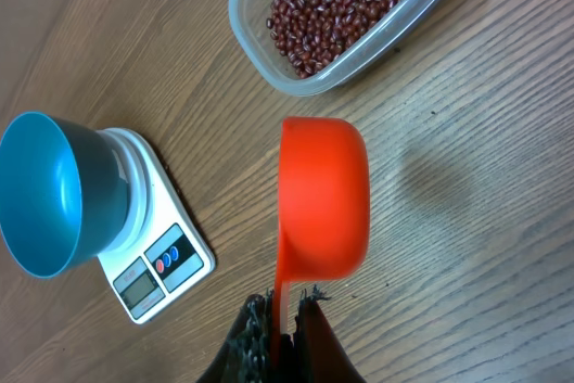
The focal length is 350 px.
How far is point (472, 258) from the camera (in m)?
0.256
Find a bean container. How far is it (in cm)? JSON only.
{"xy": [249, 25], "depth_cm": 26.2}
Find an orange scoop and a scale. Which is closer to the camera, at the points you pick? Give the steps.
Orange scoop: at (323, 162), depth ≈ 9.3 cm
Scale: at (157, 258), depth ≈ 38.7 cm
Compare the depths: 9.3 < 38.7
Closer: orange scoop
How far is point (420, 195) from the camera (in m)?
0.272
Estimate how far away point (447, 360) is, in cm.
26.7
